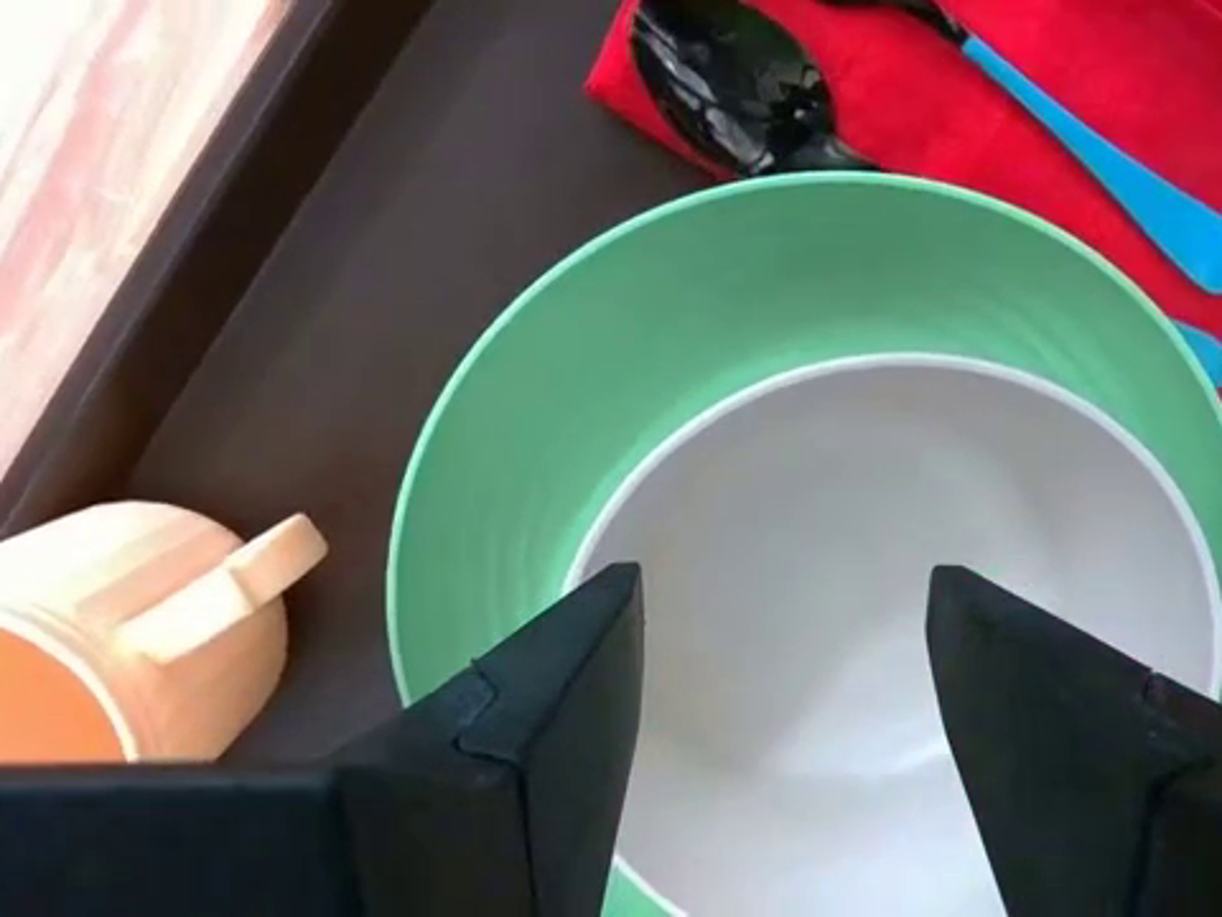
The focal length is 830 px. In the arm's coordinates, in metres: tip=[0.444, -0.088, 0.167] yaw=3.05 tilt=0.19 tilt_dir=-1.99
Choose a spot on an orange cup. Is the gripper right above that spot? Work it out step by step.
Orange cup: at (57, 635)
Spot straight below the gripper: (730, 451)
Gap right in the image ≈ -0.153 m
Gap up in the image ≈ -0.029 m
Image right, in the arm's axes = (cos(yaw), sin(yaw)) = (cos(3.05), sin(3.05)) = (-0.996, 0.091)
Image up, in the arm's axes = (-sin(yaw), cos(yaw)) = (-0.091, -0.996)
Move = gap right × image right + gap up × image up = -0.153 × (-0.996, 0.091) + (-0.029) × (-0.091, -0.996) = (0.155, 0.015) m
New position = tip + move = (0.444, -0.088) + (0.155, 0.015) = (0.599, -0.073) m
Length of the move = √(0.155² + 0.015²) = 0.156 m
Lined up (within 0.02 m)? 0.156 ≥ 0.02, so no
